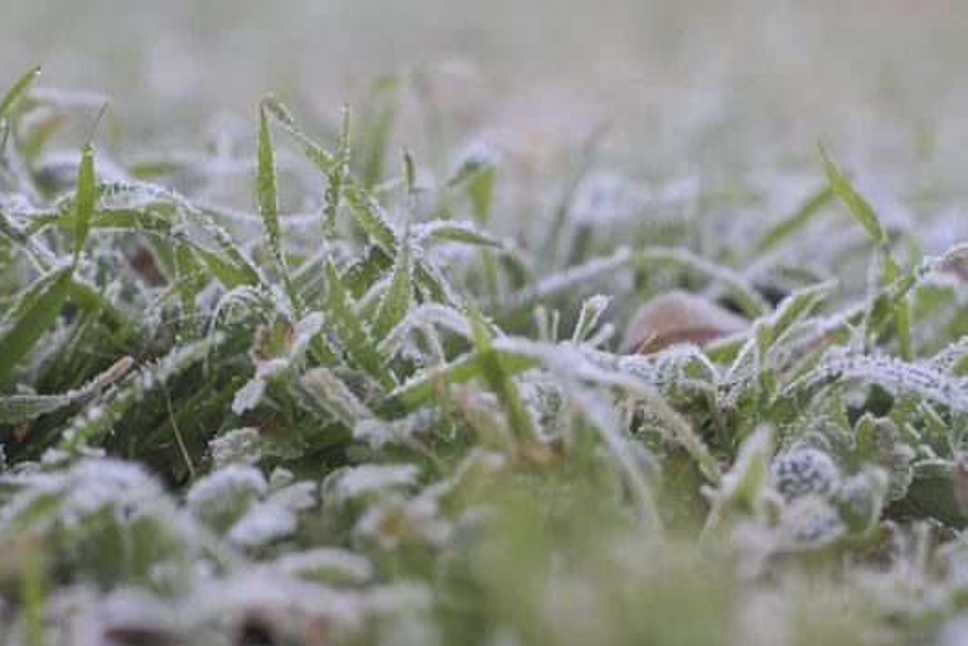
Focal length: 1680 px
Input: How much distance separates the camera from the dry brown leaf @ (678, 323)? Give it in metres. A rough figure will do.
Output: It's roughly 0.32 metres from the lens.
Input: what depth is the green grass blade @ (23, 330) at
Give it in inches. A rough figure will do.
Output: Estimated at 10 inches.
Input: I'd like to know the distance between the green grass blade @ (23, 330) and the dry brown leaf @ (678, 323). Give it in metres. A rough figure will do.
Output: Looks like 0.13 metres.
